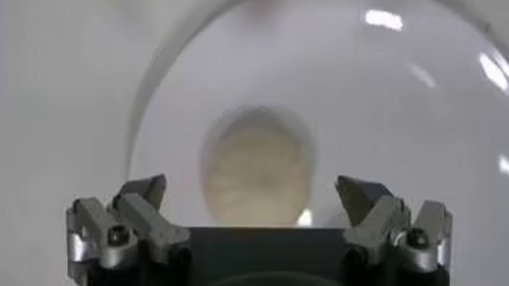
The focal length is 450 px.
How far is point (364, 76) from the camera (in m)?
0.355
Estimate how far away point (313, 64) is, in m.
0.353
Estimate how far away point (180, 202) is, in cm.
34.6
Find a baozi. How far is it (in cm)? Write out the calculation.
Location: (258, 163)
Opposite edges: (204, 176), (309, 176)
Size in pixels = 309 − 204 = 105 px
Actual size ≈ 8.1 cm
Distance = focal length × actual size ÷ size in pixels = 450 × 8.1 ÷ 105 = 34.7 cm
